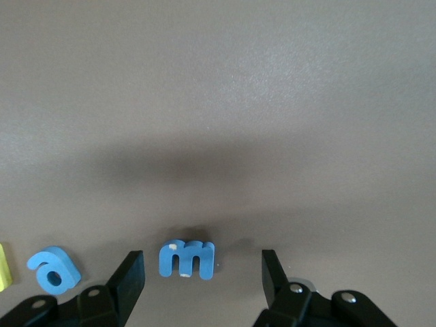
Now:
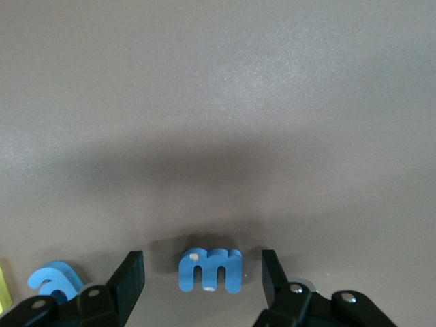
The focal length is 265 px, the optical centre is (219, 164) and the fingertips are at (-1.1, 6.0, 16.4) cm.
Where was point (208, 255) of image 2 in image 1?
[185, 246]
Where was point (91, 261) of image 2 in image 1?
[84, 247]
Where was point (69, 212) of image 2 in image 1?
[65, 204]
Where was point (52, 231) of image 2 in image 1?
[50, 220]
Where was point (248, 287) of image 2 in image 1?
[220, 275]
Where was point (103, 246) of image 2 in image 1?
[94, 235]
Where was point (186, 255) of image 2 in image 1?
[166, 245]
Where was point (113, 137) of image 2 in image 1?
[107, 140]
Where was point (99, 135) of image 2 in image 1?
[94, 138]
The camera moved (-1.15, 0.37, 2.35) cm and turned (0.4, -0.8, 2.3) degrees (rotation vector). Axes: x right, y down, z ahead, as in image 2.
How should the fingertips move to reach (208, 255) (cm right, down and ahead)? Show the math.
Same point in image 1: (185, 246)
Lens distortion: small
Without the rotation = (185, 246) rotated by (-0.4, 0.8, -2.3) degrees = (192, 249)
Parallax in x = 192 - 208 = -16 px
Pixels from centre = 192 - 219 = -27 px
Depth = (focal length * move right - pixels from centre * move ahead) / parallax = (265 * (-1.15) - (-27) * 2.35) / (-16) = (-304.75 - (-63.45)) / (-16) = -241.3 / (-16) = 15.1 cm
Right of the camera = (x - centre x) * depth / focal length = (208 - 219) * 15.1 / 265 = -0.6 cm
Down from the camera = (y - centre y) * depth / focal length = (255 - 164) * 15.1 / 265 = 5.2 cm
Offset = (right, down, depth) - fingertips = (-0.6, 5.2, 15.1) - (-1.1, 6.0, 16.4) = (0.5, -0.8, -1.3) cm
If I closed now, would that point be between the fingertips? yes
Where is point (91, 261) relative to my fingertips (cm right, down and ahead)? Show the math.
Same point in image 1: (84, 247)
Lens distortion: small
Without the rotation = (84, 247) rotated by (-0.4, 0.8, -2.3) degrees = (92, 254)
Parallax in y = 254 - 261 = -7 px, too small to triangulate
Depth ~ 15.9 cm
Right of the camera = (x - centre x) * depth / focal length = (91 - 219) * 15.9 / 265 = -7.7 cm
Down from the camera = (y - centre y) * depth / focal length = (261 - 164) * 15.9 / 265 = 5.8 cm
Offset = (right, down, depth) - fingertips = (-7.7, 5.8, 15.9) - (-1.1, 6.0, 16.4) = (-6.6, -0.2, -0.5) cm
If I closed now, would that point be between the fingertips? no
